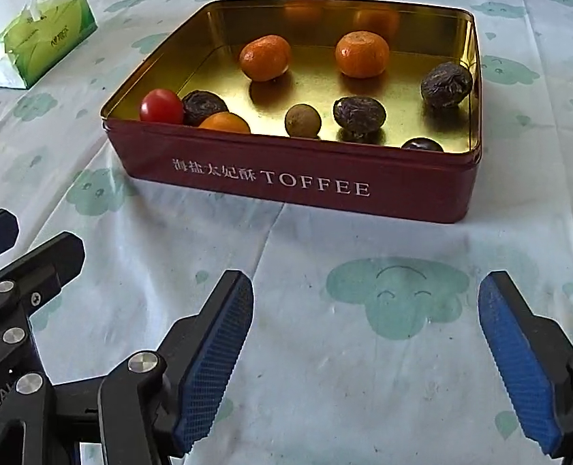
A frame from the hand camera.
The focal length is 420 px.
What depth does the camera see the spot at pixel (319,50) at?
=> 34.9 centimetres
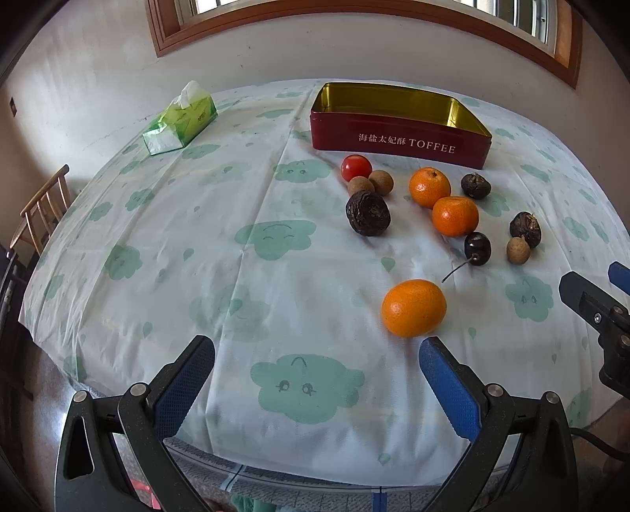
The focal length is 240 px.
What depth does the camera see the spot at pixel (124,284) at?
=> 18.8 centimetres
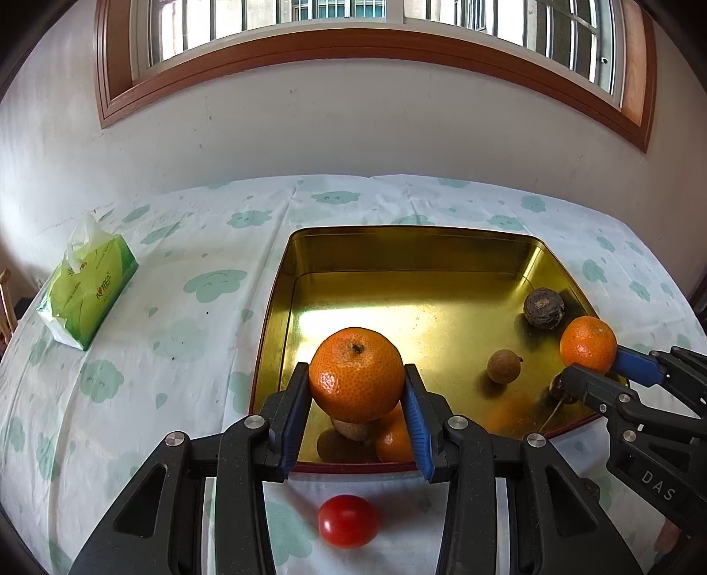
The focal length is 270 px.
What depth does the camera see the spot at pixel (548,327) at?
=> 18.8 centimetres
